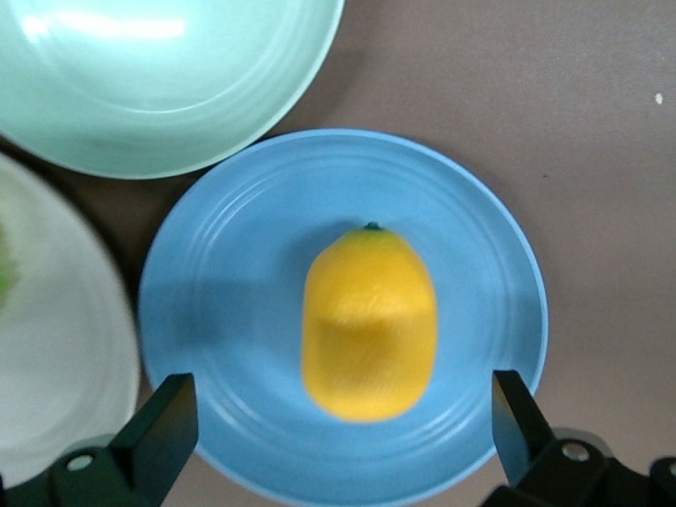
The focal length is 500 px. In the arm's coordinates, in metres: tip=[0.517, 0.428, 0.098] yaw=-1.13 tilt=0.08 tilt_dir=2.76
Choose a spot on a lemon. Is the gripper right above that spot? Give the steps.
Lemon: pixel (371, 323)
Spot straight below the gripper: (356, 325)
Gap right in the picture ~ 0.005 m
Gap up in the picture ~ 0.000 m
Picture right, in the arm's axes = (cos(yaw), sin(yaw)) = (cos(-1.13), sin(-1.13)) = (0.427, -0.904)
Picture up, in the arm's axes = (-sin(yaw), cos(yaw)) = (0.904, 0.427)
Move = gap right * picture right + gap up * picture up = 0.005 * (0.427, -0.904) + 0.000 * (0.904, 0.427) = (0.002, -0.005) m
New position = tip + move = (0.517, 0.428) + (0.002, -0.005) = (0.519, 0.423) m
Distance to move = sqrt(0.002**2 + (-0.005)**2) = 0.005 m
Lined up (within 0.02 m)? 0.005 < 0.02, so yes
